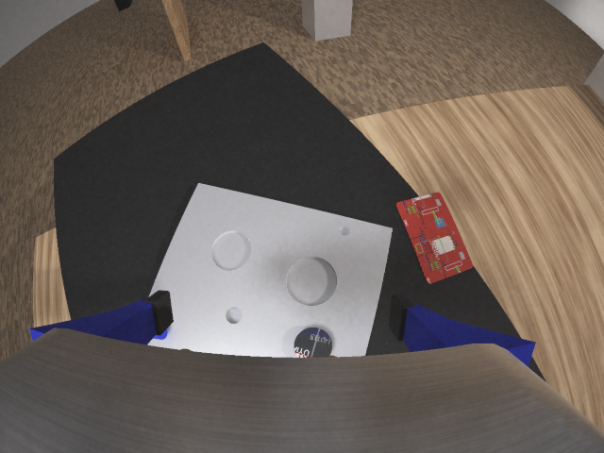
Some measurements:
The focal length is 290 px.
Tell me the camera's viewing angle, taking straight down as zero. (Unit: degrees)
24
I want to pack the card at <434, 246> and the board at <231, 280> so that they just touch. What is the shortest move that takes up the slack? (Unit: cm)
1.6
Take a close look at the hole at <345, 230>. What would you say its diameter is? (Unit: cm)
0.9
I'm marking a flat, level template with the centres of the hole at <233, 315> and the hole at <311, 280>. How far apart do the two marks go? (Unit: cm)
7.2
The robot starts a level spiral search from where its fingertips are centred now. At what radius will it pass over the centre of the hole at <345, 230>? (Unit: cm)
9.7
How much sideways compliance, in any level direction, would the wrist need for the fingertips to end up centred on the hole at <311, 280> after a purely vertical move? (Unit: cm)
4.3
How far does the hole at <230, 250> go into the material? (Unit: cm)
0.4
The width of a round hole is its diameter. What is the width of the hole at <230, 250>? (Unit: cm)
3.8
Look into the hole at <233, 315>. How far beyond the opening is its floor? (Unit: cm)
0.7
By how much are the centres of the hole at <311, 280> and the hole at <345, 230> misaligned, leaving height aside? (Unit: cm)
5.5
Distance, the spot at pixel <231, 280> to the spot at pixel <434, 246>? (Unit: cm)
18.9
